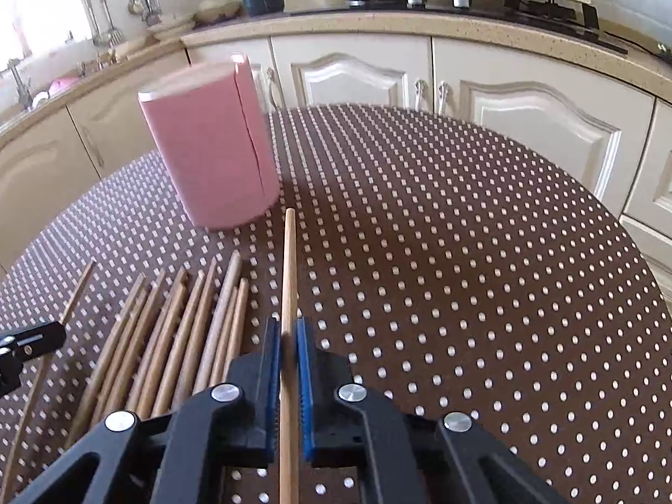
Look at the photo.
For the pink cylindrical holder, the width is 0.08 m.
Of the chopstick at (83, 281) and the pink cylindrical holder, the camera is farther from the chopstick.
